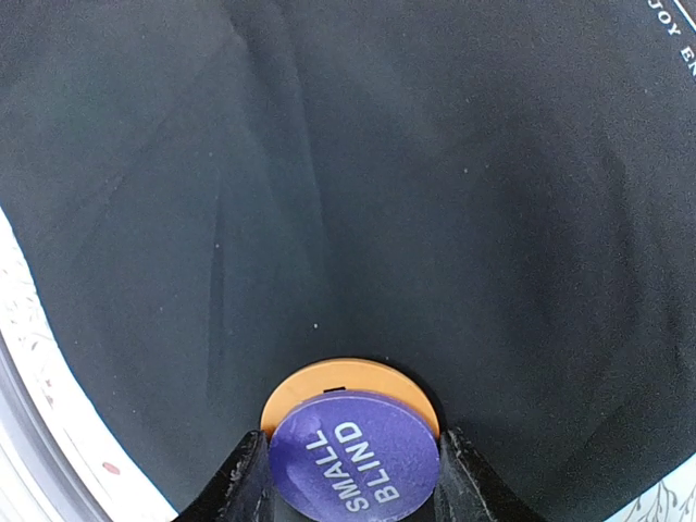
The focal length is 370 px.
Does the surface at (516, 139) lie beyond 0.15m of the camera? No.
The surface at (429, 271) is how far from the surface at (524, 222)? I'd say 0.028m.
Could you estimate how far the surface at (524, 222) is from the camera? The surface at (524, 222) sits about 0.087m away.
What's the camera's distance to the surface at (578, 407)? 0.089m, roughly.
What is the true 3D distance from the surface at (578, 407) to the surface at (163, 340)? I get 0.121m.
